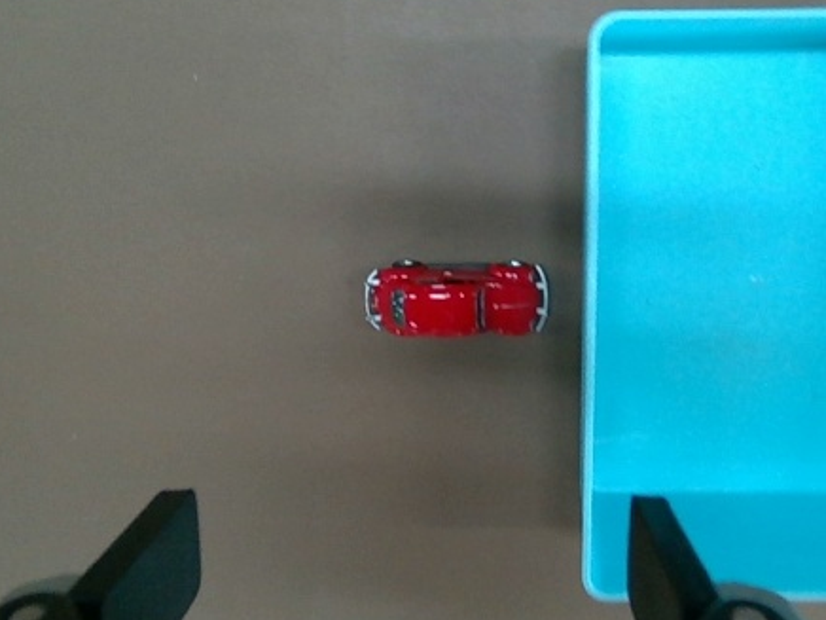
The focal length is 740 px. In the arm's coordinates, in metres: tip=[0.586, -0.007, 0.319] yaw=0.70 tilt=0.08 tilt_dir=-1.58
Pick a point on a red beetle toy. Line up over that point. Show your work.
Red beetle toy: pixel (455, 302)
Where the gripper would land: (471, 255)
Offset right in the image: about -0.008 m
Offset up in the image: about -0.022 m
Image right, in the arm's axes = (cos(yaw), sin(yaw)) = (cos(0.70), sin(0.70)) = (0.765, 0.644)
Image up, in the arm's axes = (-sin(yaw), cos(yaw)) = (-0.644, 0.765)
Move = offset right * image right + offset up * image up = -0.008 * (0.765, 0.644) + (-0.022) * (-0.644, 0.765) = (0.008, -0.022) m
New position = tip + move = (0.586, -0.007) + (0.008, -0.022) = (0.594, -0.029) m
Length of the move = sqrt(0.008^2 + (-0.022)^2) = 0.023 m
Lined up before moving (within 0.02 m)? 0.023 >= 0.02, so no
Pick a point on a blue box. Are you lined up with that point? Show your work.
Blue box: pixel (749, 283)
Where the gripper would land: (471, 255)
Offset right in the image: about 0.179 m
Offset up in the image: about -0.019 m
Image right, in the arm's axes = (cos(yaw), sin(yaw)) = (cos(0.70), sin(0.70)) = (0.765, 0.644)
Image up, in the arm's axes = (-sin(yaw), cos(yaw)) = (-0.644, 0.765)
Move = offset right * image right + offset up * image up = 0.179 * (0.765, 0.644) + (-0.019) * (-0.644, 0.765) = (0.149, 0.101) m
New position = tip + move = (0.586, -0.007) + (0.149, 0.101) = (0.735, 0.094) m
Length of the move = sqrt(0.149^2 + 0.101^2) = 0.180 m
Lined up (within 0.02 m)? 0.180 >= 0.02, so no
